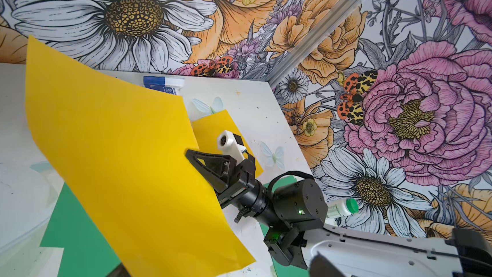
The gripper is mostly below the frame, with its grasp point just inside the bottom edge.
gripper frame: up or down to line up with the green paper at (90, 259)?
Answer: down
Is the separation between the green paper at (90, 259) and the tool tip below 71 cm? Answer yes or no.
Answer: yes
